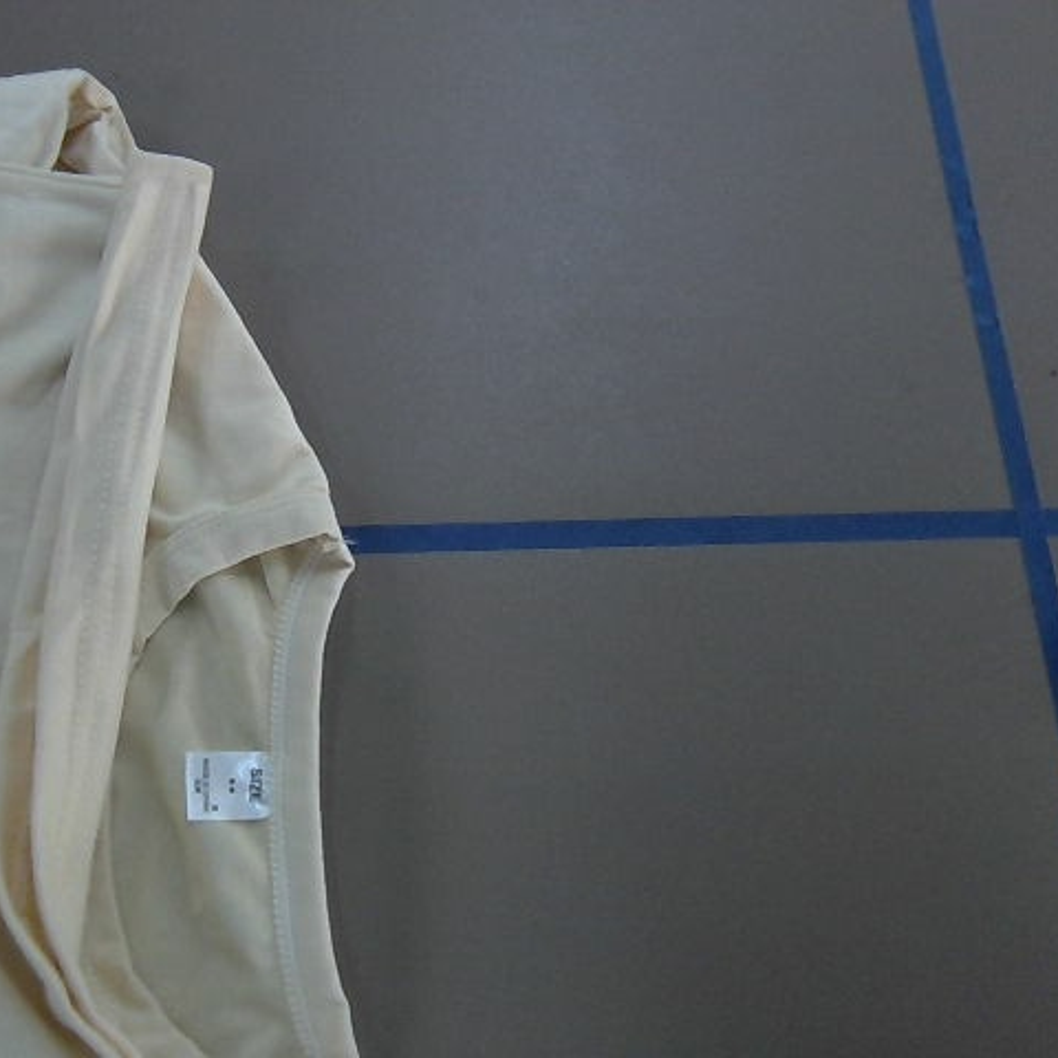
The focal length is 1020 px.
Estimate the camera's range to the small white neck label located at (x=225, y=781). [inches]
12.3 in
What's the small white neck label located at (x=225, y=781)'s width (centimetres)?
2.5 cm
